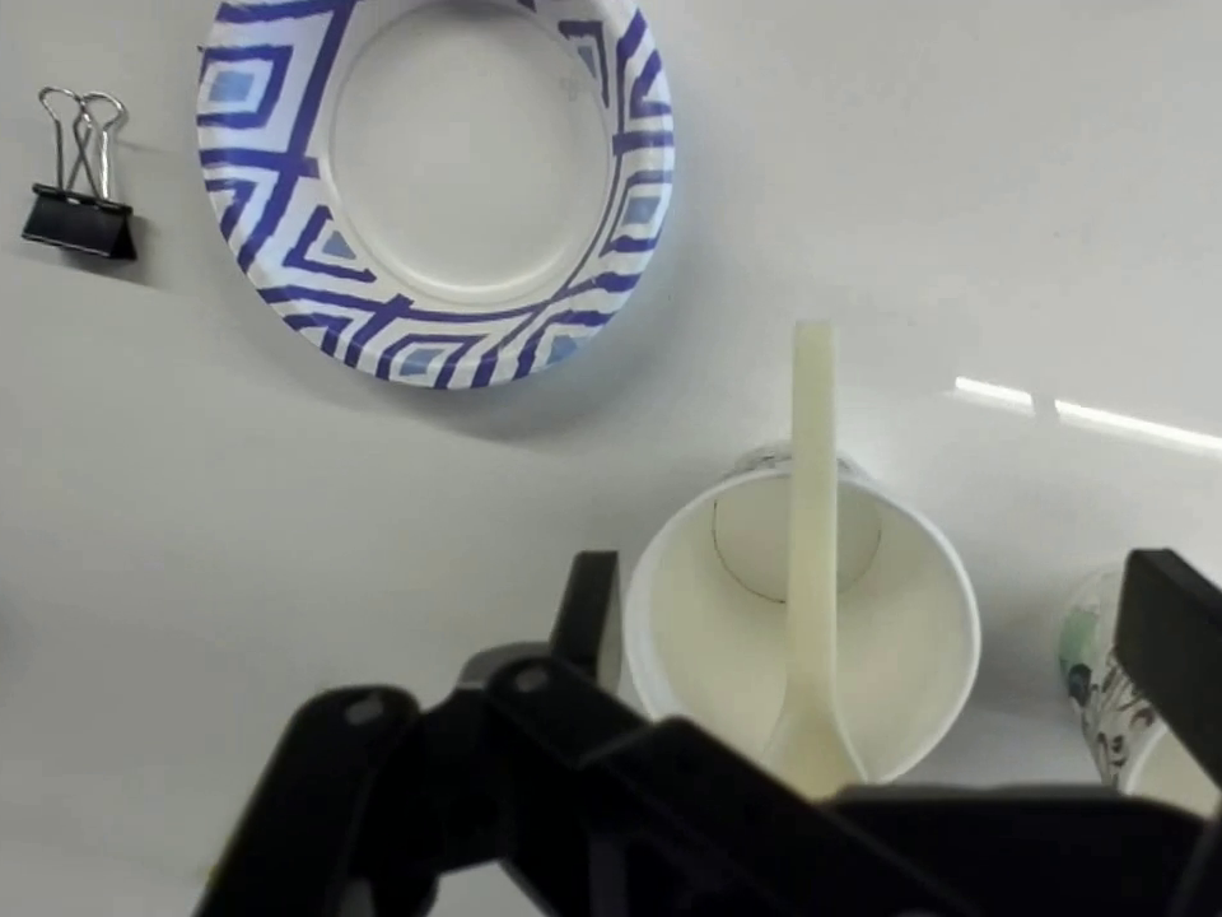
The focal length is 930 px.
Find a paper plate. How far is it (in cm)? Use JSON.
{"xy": [630, 191], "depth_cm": 28.5}
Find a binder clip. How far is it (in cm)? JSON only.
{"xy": [79, 223], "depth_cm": 32.7}
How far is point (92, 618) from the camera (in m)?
0.373
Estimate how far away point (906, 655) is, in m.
0.268
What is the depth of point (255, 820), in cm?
9.1
